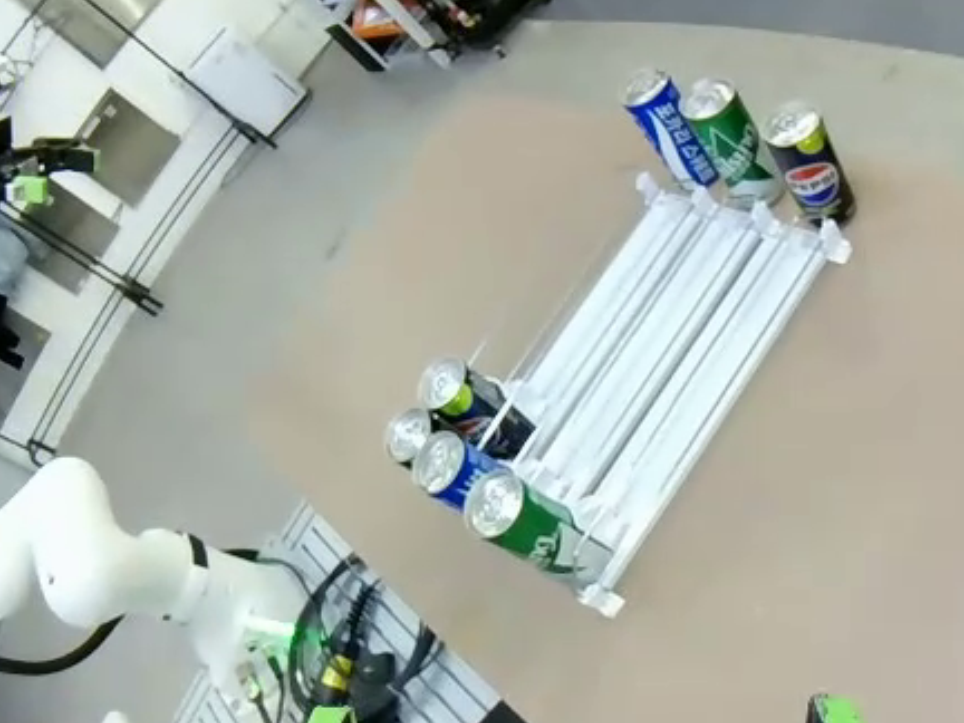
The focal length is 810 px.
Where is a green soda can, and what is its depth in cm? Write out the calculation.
Location: (507, 512)
Edge pixels: (520, 554), (555, 502)
Span in the image = √((555 − 520)² + (554 − 502)²) = 63 px
Physical span ≈ 4.6 cm
Depth = focal length × physical span / span in the image = 810 × 4.6 / 63 = 59.1 cm
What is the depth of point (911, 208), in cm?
65.5
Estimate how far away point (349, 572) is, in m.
1.050
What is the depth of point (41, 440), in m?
3.632
